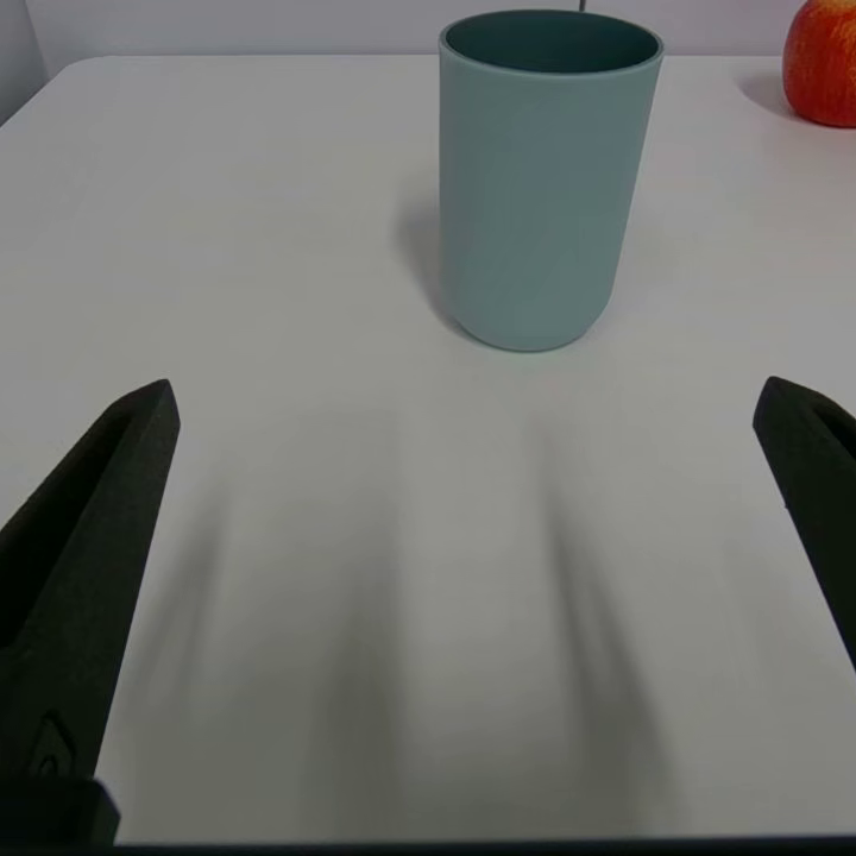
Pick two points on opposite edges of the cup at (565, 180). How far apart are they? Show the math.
Real size ≈ 6.6 cm
Opposite edges: (439, 180), (636, 180)
Apparent size = 636 - 439 = 197 px
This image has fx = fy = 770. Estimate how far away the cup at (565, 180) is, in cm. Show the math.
Depth = focal length × real size / apparent size = 770 × 6.6 / 197 = 25.8 cm
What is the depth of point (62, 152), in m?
0.439
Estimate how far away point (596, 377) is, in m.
0.281
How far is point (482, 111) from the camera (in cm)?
23.2
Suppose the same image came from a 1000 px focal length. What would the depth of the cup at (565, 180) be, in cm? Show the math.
Depth = focal length × real size / apparent size = 1000 × 6.6 / 197 = 33.5 cm
